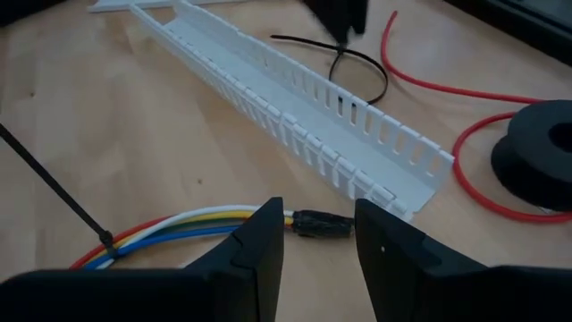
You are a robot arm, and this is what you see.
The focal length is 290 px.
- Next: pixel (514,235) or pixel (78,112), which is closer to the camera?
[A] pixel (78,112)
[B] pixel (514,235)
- B
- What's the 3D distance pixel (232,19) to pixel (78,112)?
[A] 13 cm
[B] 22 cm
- B
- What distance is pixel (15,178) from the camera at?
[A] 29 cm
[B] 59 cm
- A
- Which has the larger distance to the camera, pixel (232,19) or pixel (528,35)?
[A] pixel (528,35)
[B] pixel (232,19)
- B
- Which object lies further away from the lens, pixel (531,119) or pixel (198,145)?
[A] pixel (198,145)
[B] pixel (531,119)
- A
